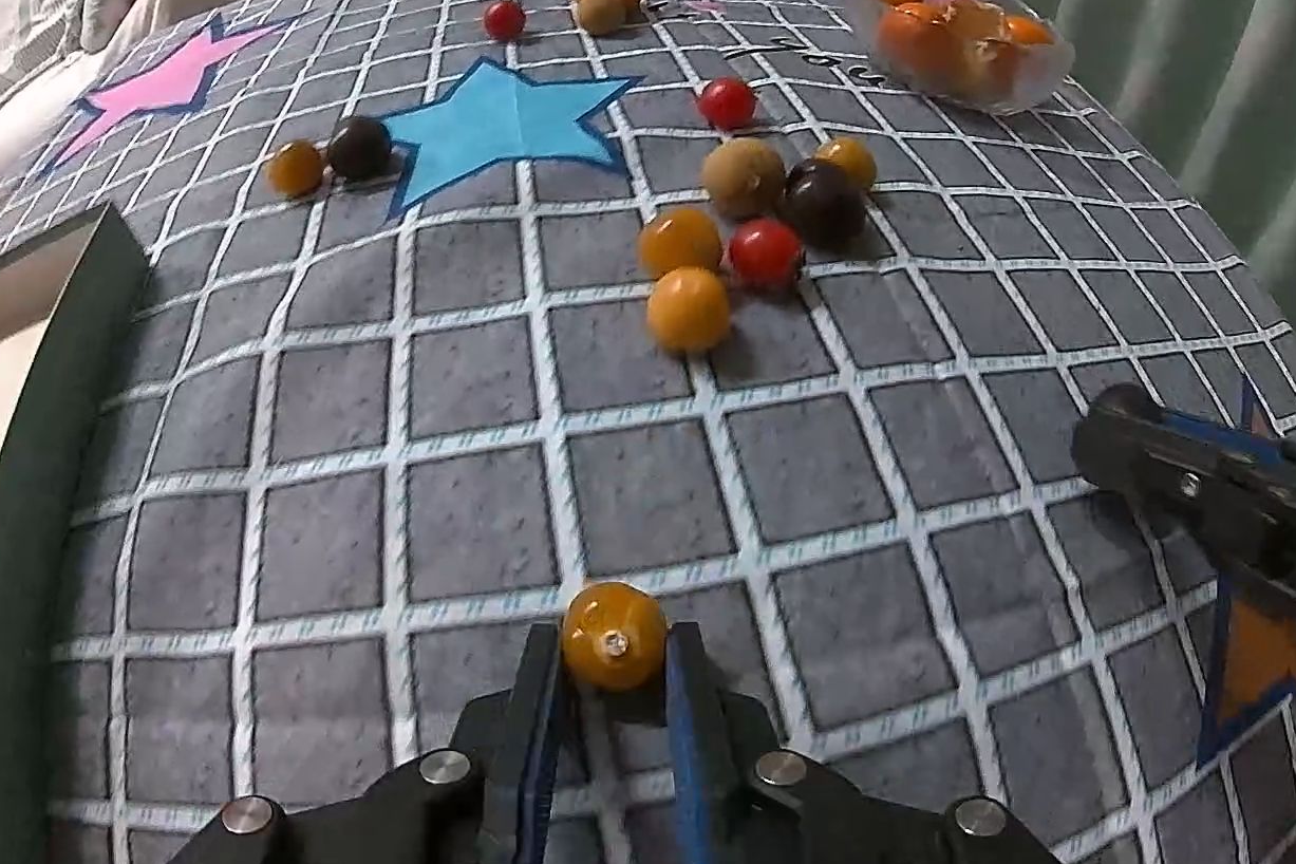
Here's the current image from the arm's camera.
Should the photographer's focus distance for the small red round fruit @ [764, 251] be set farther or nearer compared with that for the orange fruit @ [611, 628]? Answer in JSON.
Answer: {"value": "farther"}
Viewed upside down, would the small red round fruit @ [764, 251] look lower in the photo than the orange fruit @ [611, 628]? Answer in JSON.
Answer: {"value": "yes"}
